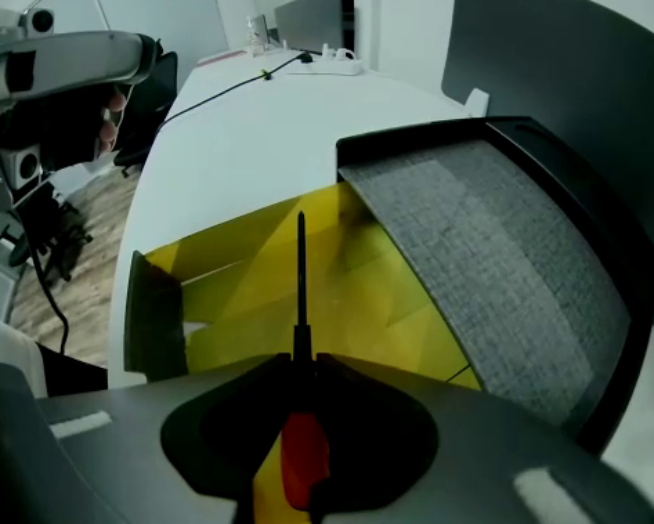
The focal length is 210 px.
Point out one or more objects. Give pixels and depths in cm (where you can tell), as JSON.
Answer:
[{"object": "screwdriver", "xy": [300, 277]}, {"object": "open yellow drawer", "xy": [221, 266], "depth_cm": 15.7}]

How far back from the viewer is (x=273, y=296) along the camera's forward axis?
0.484 feet

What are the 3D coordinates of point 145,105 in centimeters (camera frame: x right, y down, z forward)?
(-126.2, -111.6, 92.7)

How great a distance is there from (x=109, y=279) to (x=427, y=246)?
70.13 inches

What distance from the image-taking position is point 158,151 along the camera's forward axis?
0.938 feet

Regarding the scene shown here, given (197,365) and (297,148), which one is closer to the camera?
(197,365)

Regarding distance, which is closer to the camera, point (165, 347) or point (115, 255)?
point (165, 347)

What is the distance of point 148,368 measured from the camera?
0.086 metres

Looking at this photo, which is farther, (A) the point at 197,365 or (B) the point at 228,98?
(B) the point at 228,98

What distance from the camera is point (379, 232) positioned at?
0.565ft

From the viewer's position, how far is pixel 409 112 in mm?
305

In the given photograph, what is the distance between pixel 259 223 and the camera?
0.139 m

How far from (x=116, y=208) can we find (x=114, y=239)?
47.0 centimetres

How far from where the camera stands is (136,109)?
90.6 centimetres

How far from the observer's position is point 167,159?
26.4 cm

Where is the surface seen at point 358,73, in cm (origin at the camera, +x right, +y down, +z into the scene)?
(9.9, -50.3, 44.3)

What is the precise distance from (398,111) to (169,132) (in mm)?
466

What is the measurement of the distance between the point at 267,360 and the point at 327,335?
5.1 cm
